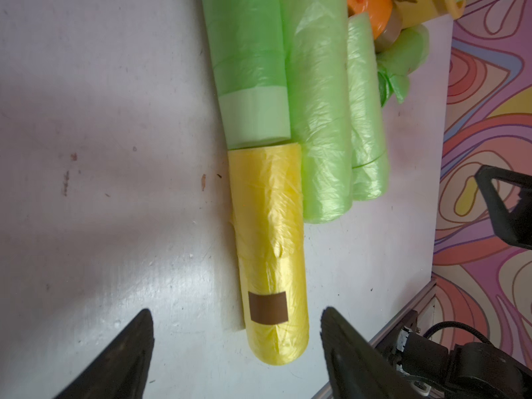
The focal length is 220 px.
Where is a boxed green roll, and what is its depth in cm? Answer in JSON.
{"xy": [243, 22], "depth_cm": 11.1}
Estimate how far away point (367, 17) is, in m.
0.16
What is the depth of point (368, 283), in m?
0.31
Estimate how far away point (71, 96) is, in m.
0.10
